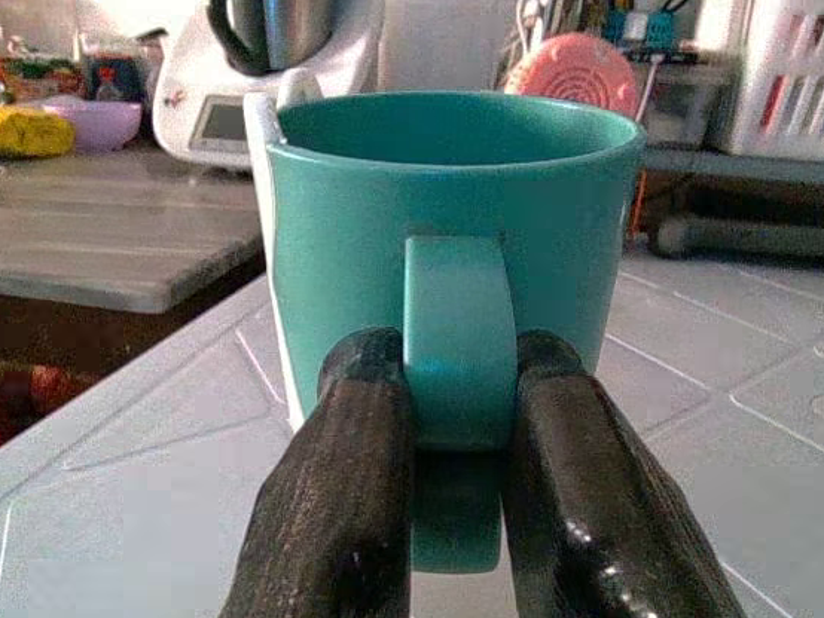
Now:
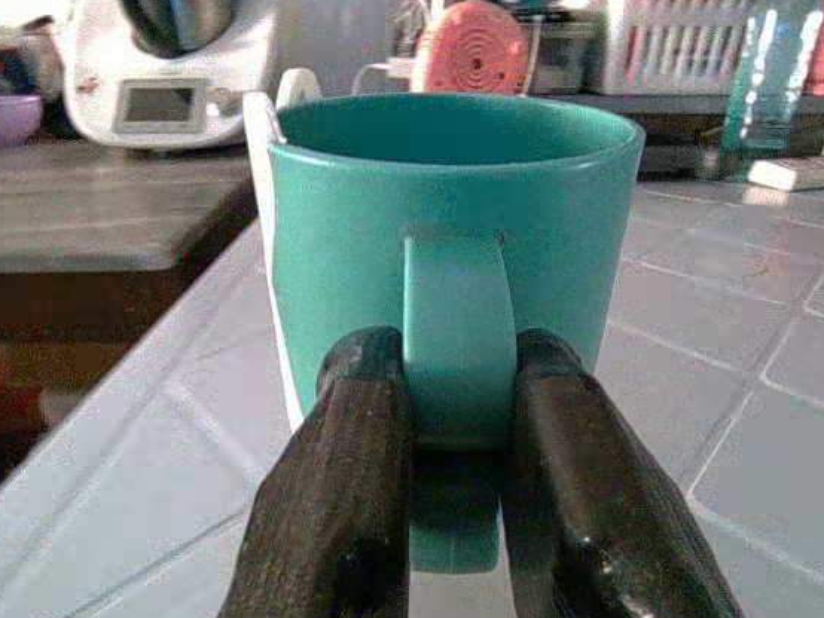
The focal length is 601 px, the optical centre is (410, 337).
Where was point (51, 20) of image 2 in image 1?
[165, 32]
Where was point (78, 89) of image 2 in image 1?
[165, 102]
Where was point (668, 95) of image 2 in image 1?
[815, 162]
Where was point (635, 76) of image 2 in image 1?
[774, 135]
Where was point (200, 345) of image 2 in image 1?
[93, 446]
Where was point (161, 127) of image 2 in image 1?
[237, 145]
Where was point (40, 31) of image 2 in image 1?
[154, 43]
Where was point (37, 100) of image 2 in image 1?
[139, 108]
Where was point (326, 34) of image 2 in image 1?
[427, 62]
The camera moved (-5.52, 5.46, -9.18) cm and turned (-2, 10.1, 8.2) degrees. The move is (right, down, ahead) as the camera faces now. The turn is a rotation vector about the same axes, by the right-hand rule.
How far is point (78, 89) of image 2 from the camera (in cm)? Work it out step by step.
Same point in image 1: (165, 102)
Lens distortion: small
Corrected for the turn = (165, 102) rotated by (2, -10.1, -8.2) degrees = (-12, 102)
Disparity in x = -12 − 78 = -90 px
Pixels from centre = -12 − 410 = -422 px
Depth = (focal length × move right − pixels from centre × move ahead) / disparity = (601 × (-5.52) − (-422) × (-9.18)) / (-90) = (-3317.52 − 3873.96) / (-90) = -7191.48 / (-90) = 79.9 cm
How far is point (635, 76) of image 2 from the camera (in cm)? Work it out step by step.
Same point in image 1: (774, 135)
Lens distortion: small
Corrected for the turn = (774, 135) rotated by (2, -10.1, -8.2) degrees = (615, 89)
Disparity in x = 615 − 635 = -20 px
Pixels from centre = 615 − 410 = 205 px
Depth = (focal length × move right − pixels from centre × move ahead) / disparity = (601 × (-5.52) − 205 × (-9.18)) / (-20) = (-3317.52 − (-1881.9)) / (-20) = -1435.62 / (-20) = 71.8 cm
